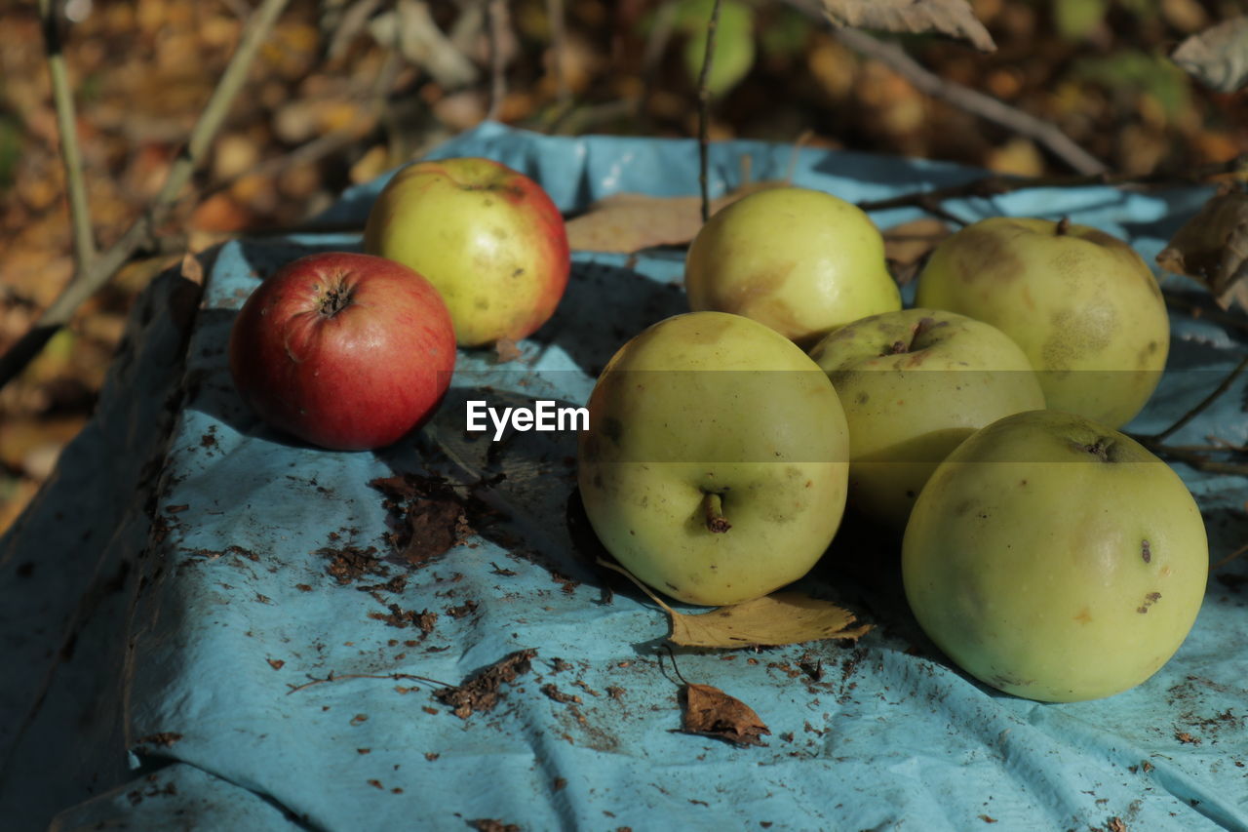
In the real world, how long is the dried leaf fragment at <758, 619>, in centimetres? 7.3cm
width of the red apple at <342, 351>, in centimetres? 6.4cm
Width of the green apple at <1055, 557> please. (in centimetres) 7.4cm
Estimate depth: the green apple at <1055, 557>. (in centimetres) 36.8cm
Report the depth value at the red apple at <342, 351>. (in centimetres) 43.2cm
